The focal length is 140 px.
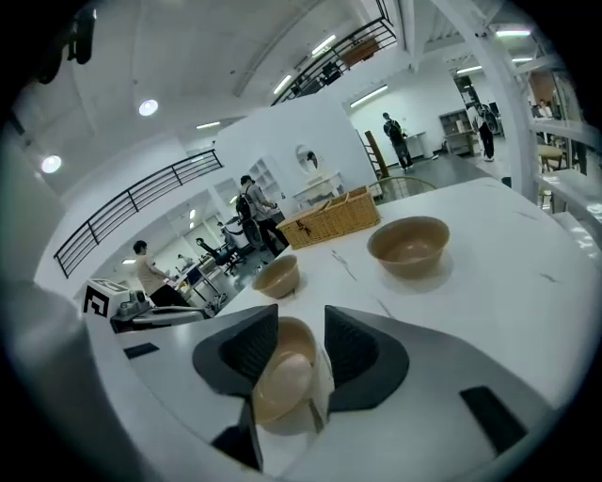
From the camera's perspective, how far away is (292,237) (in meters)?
0.48

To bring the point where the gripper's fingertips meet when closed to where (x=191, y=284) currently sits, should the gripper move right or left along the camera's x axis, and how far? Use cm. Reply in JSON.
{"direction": "left", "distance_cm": 221.1}

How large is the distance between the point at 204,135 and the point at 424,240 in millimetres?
8049

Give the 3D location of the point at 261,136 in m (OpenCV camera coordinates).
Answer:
(-0.922, -2.341, 2.772)

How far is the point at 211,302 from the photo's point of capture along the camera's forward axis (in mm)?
2258

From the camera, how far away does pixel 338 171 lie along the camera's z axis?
2434mm

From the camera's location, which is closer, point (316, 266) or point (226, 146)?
point (316, 266)

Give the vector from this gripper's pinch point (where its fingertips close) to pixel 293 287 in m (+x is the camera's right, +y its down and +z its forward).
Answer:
(-0.011, 0.050, 0.181)

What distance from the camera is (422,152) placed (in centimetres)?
290.5

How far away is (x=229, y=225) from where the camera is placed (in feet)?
11.91

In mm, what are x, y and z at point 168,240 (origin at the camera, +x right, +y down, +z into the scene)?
(-5231, 79, 4407)

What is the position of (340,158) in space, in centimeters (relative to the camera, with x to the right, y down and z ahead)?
(69.0, -143.0, 230.2)

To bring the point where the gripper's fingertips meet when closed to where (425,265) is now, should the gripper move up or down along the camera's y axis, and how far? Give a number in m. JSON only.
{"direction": "up", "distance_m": 0.021}

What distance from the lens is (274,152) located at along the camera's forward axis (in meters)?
2.87

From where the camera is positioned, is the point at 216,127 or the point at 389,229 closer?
the point at 389,229

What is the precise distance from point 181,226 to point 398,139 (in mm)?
7671

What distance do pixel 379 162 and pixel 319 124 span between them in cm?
191.0

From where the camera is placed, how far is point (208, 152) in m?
4.08

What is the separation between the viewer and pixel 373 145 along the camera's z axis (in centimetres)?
292.5

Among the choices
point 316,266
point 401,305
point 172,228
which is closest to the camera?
point 401,305

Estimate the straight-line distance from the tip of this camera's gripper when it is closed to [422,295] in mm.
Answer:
162

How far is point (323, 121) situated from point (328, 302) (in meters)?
2.86

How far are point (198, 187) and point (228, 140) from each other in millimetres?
1720

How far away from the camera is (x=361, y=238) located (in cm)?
33.3

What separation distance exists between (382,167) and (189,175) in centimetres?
559.6

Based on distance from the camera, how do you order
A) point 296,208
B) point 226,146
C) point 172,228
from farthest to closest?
point 172,228
point 226,146
point 296,208

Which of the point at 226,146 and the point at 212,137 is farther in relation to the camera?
the point at 212,137
